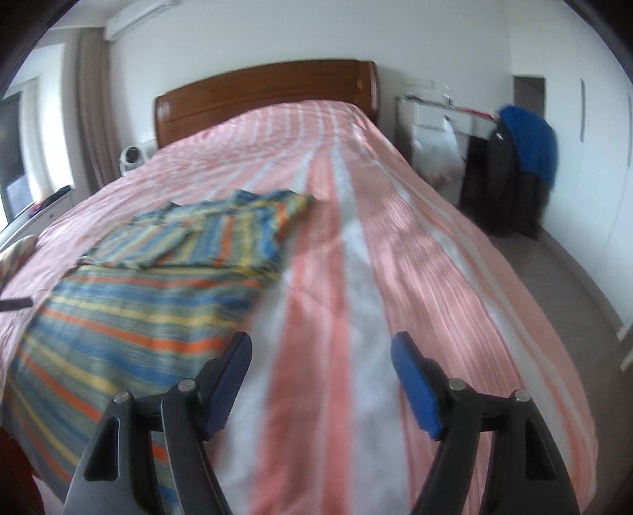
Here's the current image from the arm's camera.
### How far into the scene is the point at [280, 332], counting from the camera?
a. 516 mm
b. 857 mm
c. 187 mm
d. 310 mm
c

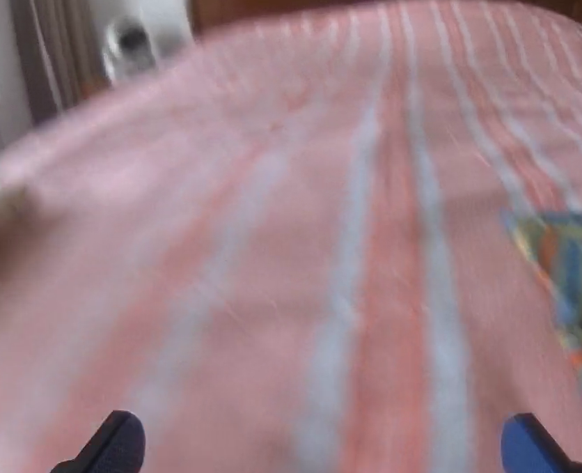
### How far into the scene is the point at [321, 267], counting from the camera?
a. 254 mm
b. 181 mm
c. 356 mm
c

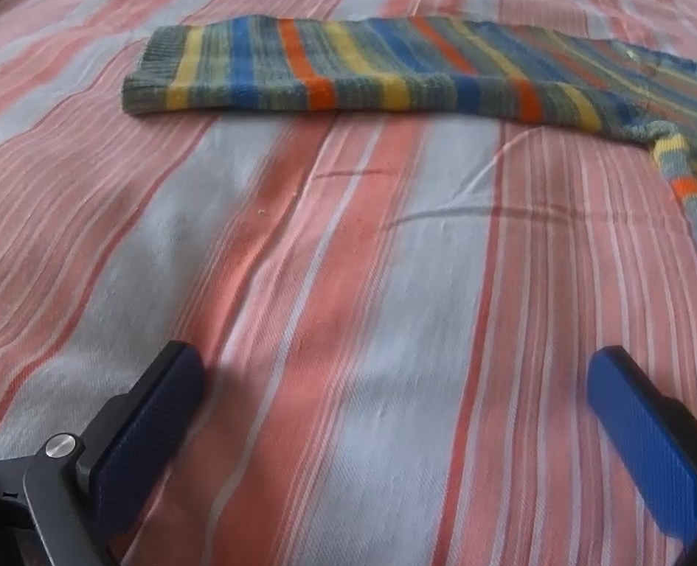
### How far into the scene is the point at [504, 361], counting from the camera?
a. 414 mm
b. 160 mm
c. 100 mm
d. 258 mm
c

